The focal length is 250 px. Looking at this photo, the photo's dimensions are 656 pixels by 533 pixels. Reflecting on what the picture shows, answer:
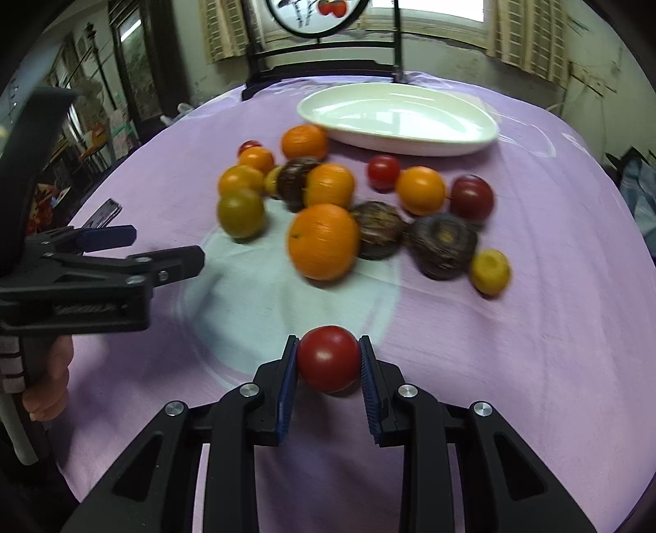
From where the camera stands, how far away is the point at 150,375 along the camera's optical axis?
0.128 metres

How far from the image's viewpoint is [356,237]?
5.40 inches

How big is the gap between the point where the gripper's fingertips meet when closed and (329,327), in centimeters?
2.3

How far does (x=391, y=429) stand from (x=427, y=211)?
14.8 cm

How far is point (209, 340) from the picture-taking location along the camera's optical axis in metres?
0.139

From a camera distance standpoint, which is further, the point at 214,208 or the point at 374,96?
the point at 374,96

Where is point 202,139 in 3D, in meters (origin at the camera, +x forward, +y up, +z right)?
(0.327, 0.229, -0.207)

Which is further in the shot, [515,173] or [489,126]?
[489,126]

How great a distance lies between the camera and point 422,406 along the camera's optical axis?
6.7 cm

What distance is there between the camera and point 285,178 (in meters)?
0.174

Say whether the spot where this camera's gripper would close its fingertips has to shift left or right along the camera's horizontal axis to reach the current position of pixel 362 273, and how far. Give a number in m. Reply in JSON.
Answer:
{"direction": "right", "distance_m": 0.019}

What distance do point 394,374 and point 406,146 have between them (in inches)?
7.50

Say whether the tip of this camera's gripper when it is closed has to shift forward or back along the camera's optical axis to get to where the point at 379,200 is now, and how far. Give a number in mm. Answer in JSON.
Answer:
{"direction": "forward", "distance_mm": 64}

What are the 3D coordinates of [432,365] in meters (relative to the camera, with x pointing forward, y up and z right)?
(0.118, -0.045, 0.054)

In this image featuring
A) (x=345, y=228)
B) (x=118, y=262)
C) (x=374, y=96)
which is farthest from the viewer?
(x=374, y=96)

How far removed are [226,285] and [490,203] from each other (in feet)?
0.636

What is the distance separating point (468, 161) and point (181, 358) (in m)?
0.313

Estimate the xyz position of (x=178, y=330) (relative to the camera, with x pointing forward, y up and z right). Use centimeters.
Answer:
(14.5, -3.4, -10.1)

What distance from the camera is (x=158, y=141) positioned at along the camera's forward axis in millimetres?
368

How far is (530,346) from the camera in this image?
11.3cm

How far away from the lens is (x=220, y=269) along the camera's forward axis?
0.558 ft

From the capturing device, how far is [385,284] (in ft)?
0.490

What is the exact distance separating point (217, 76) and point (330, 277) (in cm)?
163.2

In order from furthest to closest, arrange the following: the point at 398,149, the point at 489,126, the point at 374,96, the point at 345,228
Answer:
the point at 374,96, the point at 489,126, the point at 398,149, the point at 345,228

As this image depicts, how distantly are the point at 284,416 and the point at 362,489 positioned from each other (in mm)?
65

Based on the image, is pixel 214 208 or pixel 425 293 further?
pixel 214 208

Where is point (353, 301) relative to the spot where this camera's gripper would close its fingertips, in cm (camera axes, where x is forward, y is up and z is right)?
(1.6, 2.4, 1.3)
